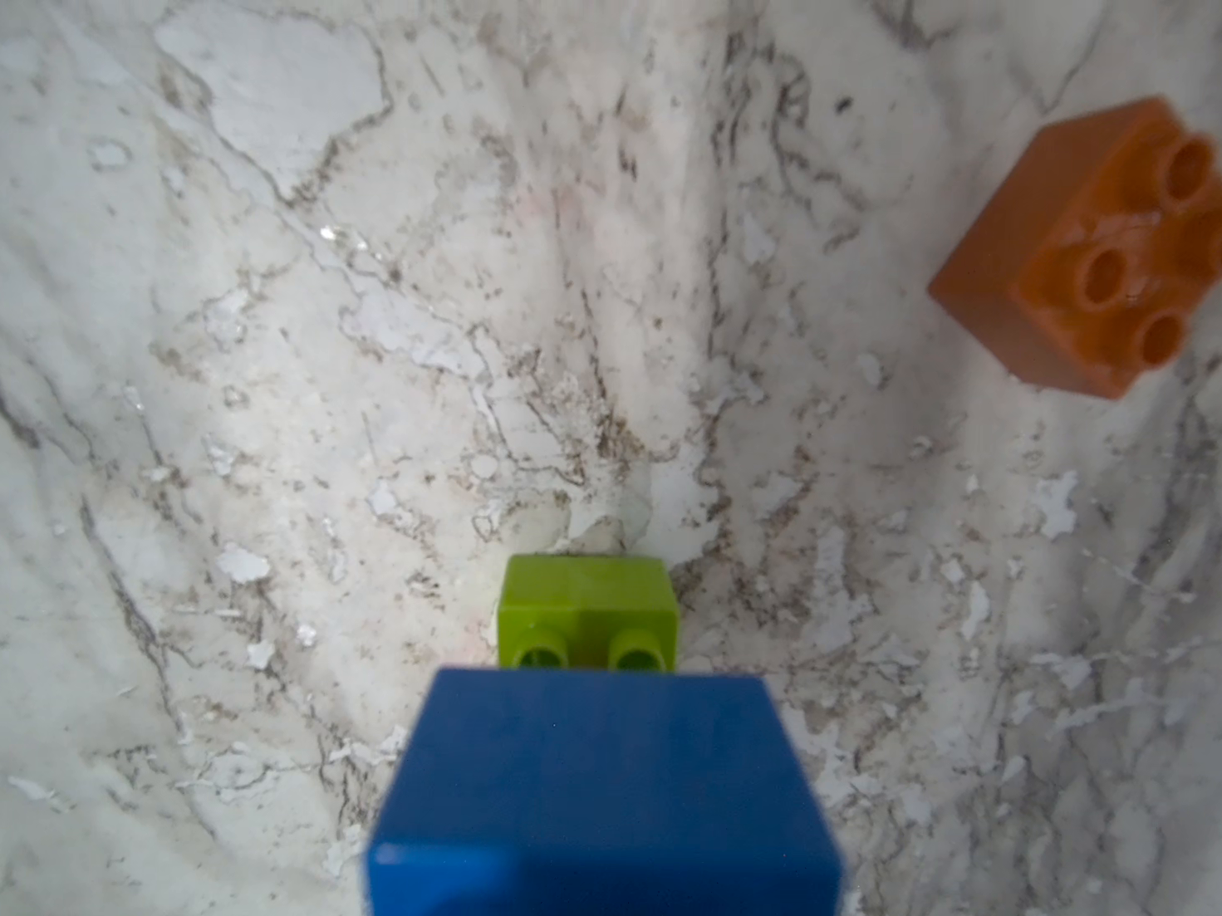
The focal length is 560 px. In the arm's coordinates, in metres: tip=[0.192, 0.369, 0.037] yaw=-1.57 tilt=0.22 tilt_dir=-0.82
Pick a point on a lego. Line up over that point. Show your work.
Lego: at (1091, 257)
Going straight down, the gripper lands at: (552, 692)
Offset right in the picture ≈ 0.079 m
Offset up in the picture ≈ 0.084 m
Picture right, in the arm's axes = (cos(yaw), sin(yaw)) = (cos(-1.57), sin(-1.57)) = (0.001, -1.000)
Picture up, in the arm's axes = (-sin(yaw), cos(yaw)) = (1.000, 0.001)
Move = offset right × picture right + offset up × picture up = 0.079 × (0.001, -1.000) + 0.084 × (1.000, 0.001) = (0.084, -0.079) m
New position = tip + move = (0.192, 0.369) + (0.084, -0.079) = (0.276, 0.290) m
Length of the move = √(0.084² + (-0.079)²) = 0.115 m
Lined up already (within 0.02 m)? 0.115 ≥ 0.02, so no
